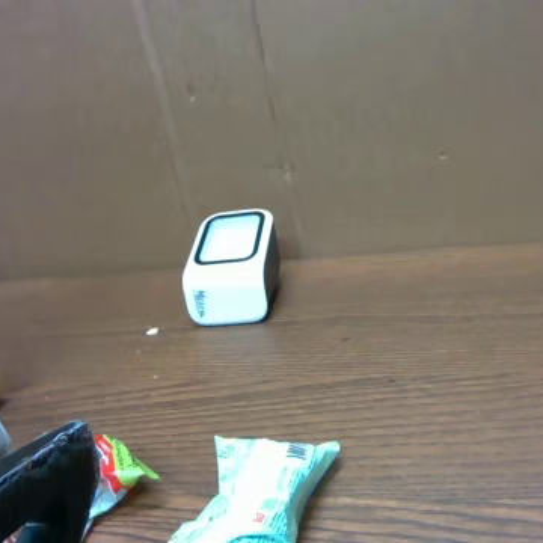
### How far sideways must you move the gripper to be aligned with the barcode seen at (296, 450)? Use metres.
left 0.022

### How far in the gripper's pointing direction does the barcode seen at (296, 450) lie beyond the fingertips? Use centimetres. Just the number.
15.6

